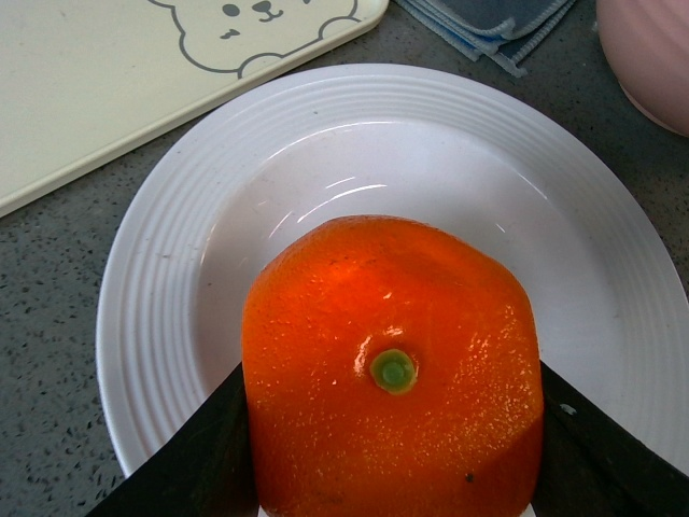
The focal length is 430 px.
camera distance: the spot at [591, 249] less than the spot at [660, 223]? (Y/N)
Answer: Y
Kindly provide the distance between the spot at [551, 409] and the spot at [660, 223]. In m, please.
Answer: 0.210 meters
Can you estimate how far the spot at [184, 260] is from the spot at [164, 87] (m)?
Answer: 0.116 meters
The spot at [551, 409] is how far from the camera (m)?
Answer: 0.075 meters
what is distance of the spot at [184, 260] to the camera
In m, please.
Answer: 0.153 meters
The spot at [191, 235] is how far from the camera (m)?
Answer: 0.157 meters
